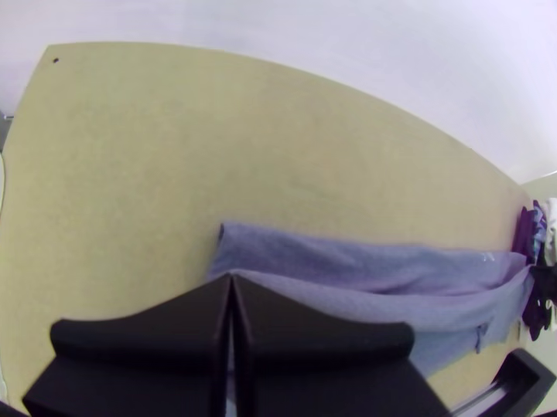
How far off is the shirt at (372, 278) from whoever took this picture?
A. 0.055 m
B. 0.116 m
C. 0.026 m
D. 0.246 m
D
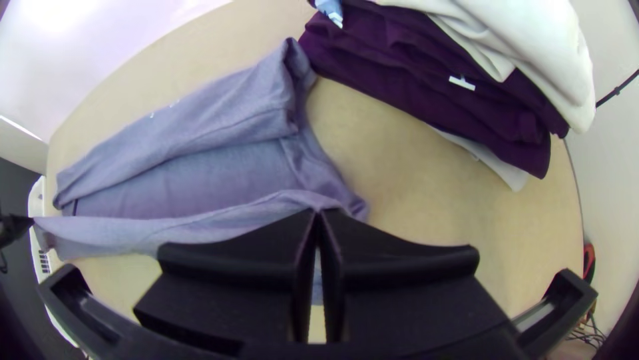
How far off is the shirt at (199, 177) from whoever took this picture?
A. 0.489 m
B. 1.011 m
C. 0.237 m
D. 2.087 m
C
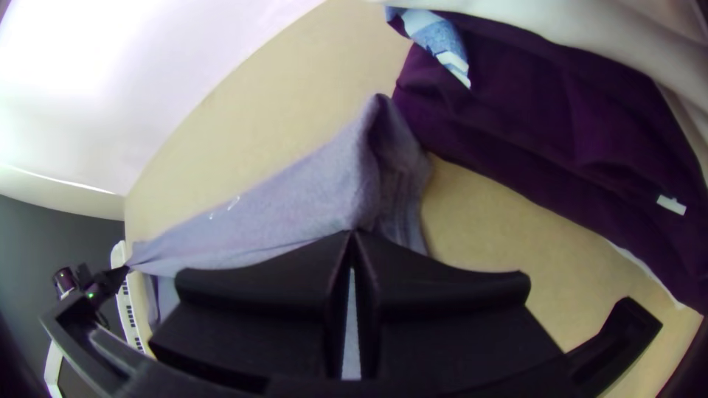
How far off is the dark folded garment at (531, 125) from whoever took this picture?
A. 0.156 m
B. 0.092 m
B
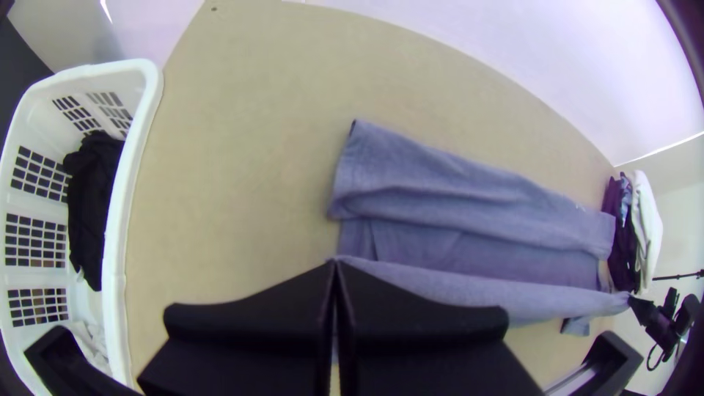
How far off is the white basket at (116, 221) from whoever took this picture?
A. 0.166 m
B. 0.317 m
A
